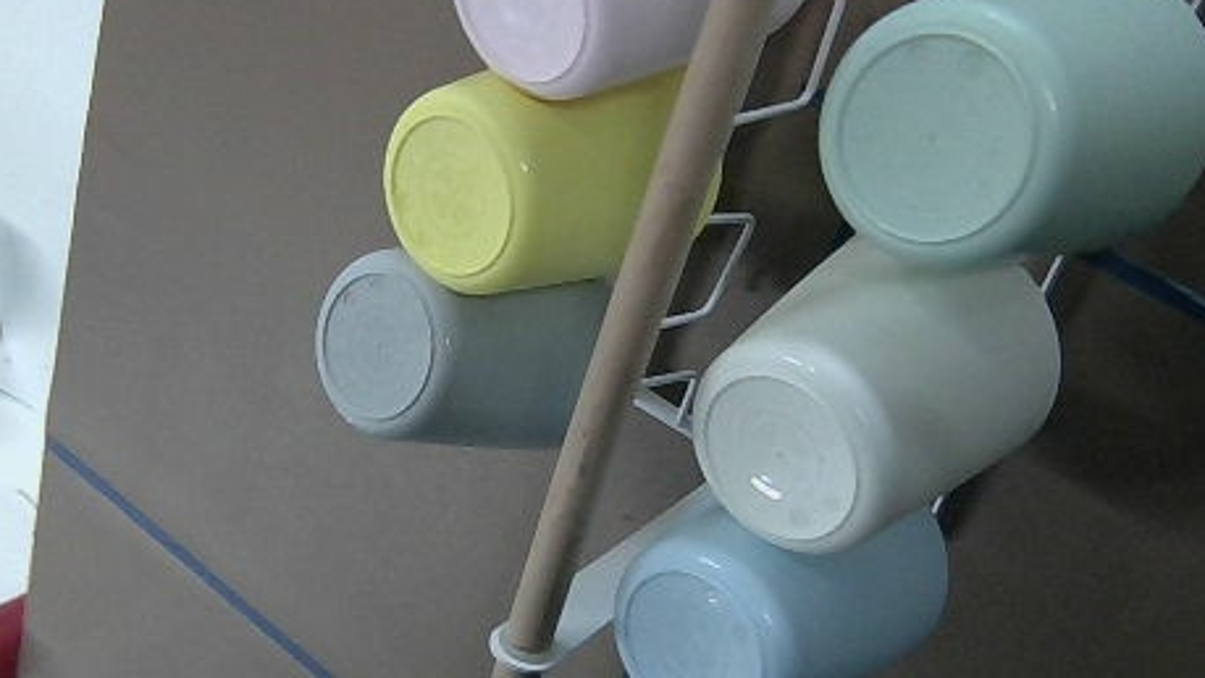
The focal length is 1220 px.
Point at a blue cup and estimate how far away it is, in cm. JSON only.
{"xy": [778, 624], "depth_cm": 31.3}
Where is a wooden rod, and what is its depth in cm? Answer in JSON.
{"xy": [665, 256], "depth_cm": 28.7}
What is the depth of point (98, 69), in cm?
64.2
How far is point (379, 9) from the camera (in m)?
0.53
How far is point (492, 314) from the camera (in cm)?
36.0
